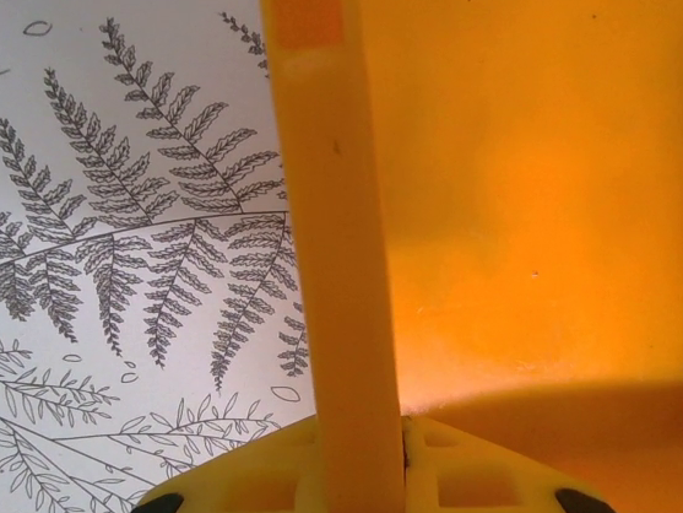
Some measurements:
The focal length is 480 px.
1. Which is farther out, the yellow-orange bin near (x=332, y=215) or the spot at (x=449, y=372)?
The spot at (x=449, y=372) is more distant.
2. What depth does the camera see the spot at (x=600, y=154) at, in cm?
13.1 centimetres or so.
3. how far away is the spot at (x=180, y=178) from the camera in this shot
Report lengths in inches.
Close to 5.1 inches.
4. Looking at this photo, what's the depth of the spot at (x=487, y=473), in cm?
6.7 centimetres or so.
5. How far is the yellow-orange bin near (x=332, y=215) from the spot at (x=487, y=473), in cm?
My estimate is 4.4 centimetres.
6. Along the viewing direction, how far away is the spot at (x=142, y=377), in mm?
143 millimetres, roughly.
